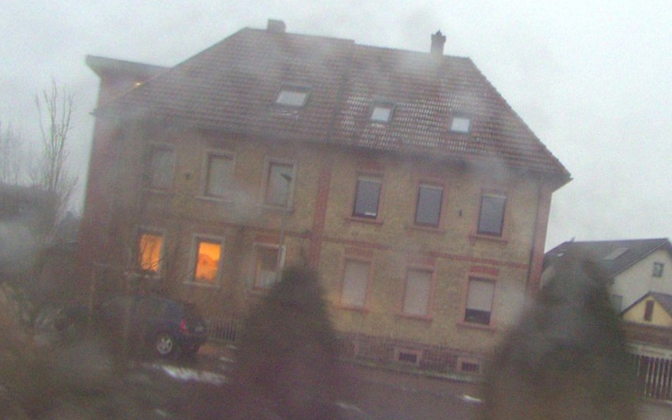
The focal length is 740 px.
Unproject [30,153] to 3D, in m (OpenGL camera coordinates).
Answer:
(-5.61, 0.94, -14.75)

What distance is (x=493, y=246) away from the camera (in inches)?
1004

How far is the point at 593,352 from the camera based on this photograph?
629cm

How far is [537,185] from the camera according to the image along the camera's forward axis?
25476mm

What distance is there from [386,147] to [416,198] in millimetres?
2019

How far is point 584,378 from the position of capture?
620 cm

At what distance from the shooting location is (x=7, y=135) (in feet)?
48.4

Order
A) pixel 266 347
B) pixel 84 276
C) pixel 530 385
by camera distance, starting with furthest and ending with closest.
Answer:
pixel 84 276, pixel 266 347, pixel 530 385

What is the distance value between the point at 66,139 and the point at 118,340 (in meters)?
4.50

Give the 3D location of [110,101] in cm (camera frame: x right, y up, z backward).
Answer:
(-798, 364, -2842)

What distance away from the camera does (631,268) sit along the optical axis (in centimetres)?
4562

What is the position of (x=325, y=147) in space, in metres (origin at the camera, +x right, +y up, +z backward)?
(-0.30, 2.13, -27.04)

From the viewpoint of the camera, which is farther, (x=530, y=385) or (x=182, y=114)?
(x=182, y=114)

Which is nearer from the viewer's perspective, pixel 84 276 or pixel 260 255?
pixel 84 276

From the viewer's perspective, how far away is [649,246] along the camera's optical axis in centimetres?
4617

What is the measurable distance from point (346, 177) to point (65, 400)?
1985 cm

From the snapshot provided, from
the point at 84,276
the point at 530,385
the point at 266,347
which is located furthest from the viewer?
the point at 84,276

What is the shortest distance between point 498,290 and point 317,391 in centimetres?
1971

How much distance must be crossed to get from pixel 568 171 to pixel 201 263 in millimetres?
15702

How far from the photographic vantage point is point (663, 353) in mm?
25968

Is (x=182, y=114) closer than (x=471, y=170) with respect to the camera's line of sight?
No

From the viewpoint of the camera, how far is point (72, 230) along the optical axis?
14448mm

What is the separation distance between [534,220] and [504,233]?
3.68 ft
